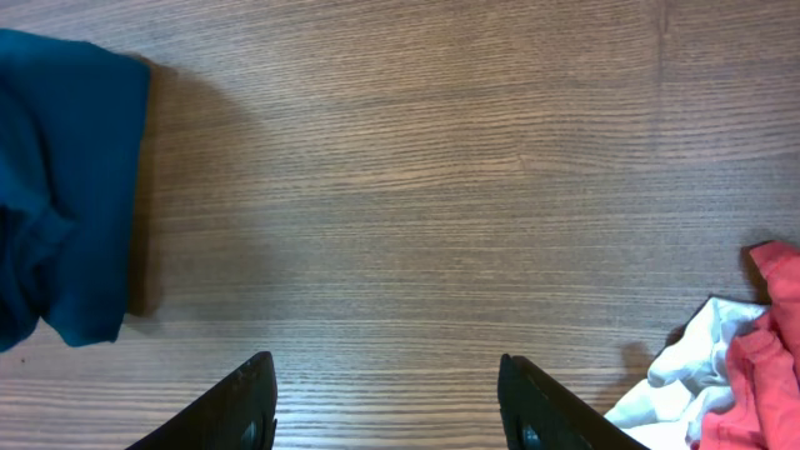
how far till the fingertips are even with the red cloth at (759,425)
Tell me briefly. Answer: Still 8.6 cm.
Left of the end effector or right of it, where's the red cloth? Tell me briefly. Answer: Right, judging by the image.
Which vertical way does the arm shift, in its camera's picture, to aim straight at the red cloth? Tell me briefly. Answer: Move the hand down.
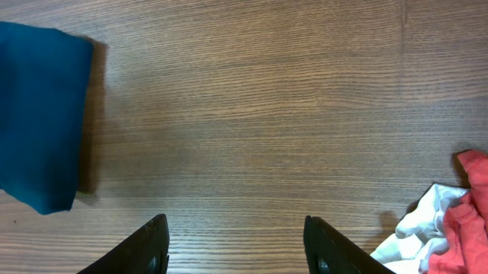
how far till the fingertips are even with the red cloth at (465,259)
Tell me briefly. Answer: Still 8.5 cm.
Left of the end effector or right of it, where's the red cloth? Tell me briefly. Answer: Right, judging by the image.
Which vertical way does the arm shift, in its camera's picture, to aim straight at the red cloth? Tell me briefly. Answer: Move the hand down.
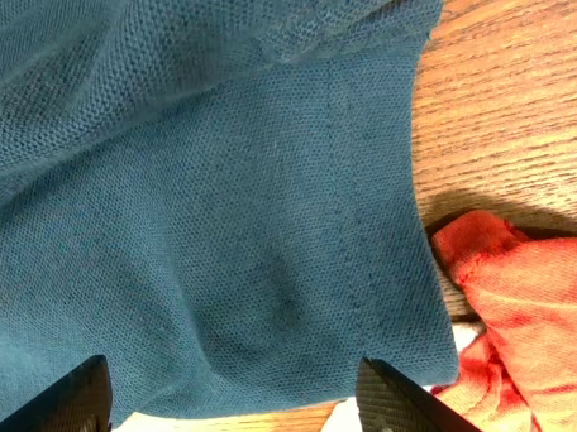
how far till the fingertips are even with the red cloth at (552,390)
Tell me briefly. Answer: Still 1.5 cm.
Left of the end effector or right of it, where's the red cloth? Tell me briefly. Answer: Right, judging by the image.
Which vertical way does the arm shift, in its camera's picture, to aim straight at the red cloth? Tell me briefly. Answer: Move the hand down.
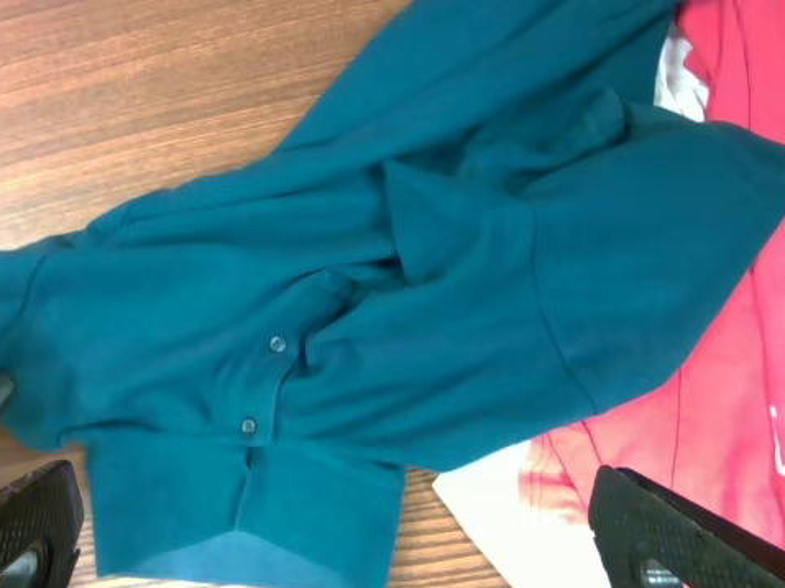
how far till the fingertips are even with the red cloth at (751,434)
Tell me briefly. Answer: Still 18.8 cm.
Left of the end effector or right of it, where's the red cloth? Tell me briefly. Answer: Right, judging by the image.
